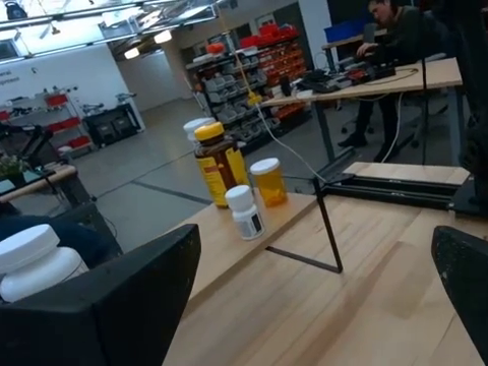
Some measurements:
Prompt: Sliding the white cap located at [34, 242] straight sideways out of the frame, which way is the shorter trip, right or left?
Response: left

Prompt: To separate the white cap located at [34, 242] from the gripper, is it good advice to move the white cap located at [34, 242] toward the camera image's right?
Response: no

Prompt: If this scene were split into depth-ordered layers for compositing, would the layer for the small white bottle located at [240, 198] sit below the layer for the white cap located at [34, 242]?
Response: yes

